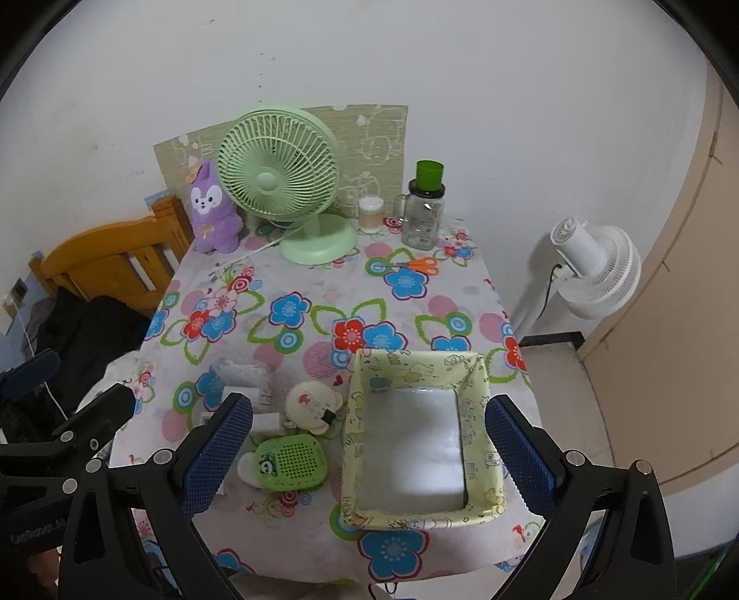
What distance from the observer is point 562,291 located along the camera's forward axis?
672 mm

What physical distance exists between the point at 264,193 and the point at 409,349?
339 millimetres

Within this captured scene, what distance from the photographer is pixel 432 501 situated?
0.954ft

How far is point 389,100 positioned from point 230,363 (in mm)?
575

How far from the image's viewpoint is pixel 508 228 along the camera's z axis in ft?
2.373

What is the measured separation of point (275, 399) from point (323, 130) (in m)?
0.397

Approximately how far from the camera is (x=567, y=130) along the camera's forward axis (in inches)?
18.34

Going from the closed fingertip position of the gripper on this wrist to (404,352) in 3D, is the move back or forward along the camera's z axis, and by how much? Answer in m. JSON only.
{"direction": "forward", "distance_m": 0.197}

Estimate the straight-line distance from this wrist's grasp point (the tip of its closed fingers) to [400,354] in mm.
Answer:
201

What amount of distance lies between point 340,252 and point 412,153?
281 mm

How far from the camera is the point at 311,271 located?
0.560 m

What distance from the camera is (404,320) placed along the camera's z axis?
480 mm

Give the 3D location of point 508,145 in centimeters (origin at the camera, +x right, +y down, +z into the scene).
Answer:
(33.8, -40.9, 52.8)

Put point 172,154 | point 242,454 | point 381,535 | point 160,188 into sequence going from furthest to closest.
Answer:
point 160,188
point 172,154
point 242,454
point 381,535

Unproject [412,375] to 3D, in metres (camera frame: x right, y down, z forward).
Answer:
(0.058, 0.076, 0.353)

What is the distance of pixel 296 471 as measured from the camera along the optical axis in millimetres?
309

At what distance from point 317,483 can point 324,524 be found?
0.058m

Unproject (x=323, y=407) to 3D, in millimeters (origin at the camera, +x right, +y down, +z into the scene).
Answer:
(-61, 127, 376)

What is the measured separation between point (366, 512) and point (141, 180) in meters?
0.863

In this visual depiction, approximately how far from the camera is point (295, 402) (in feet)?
1.250

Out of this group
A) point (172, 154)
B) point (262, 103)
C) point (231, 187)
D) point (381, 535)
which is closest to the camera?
point (381, 535)

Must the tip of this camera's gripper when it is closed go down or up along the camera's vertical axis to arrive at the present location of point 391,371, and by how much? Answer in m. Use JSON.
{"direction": "down", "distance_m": 0.033}

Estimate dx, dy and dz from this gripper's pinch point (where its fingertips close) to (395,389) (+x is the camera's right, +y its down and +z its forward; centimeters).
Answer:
(3.8, 6.6, 25.8)

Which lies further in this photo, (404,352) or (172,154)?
(172,154)

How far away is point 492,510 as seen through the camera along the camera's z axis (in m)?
0.212

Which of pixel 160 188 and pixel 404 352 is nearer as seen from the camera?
pixel 404 352
